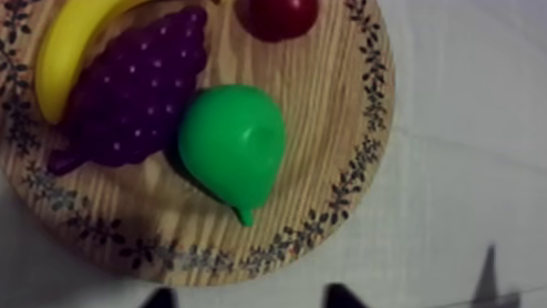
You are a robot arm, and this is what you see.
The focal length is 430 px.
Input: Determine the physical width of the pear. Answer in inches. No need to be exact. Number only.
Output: 3
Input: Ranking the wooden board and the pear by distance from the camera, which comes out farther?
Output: wooden board
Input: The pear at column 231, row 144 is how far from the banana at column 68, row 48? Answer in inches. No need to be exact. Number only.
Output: 5
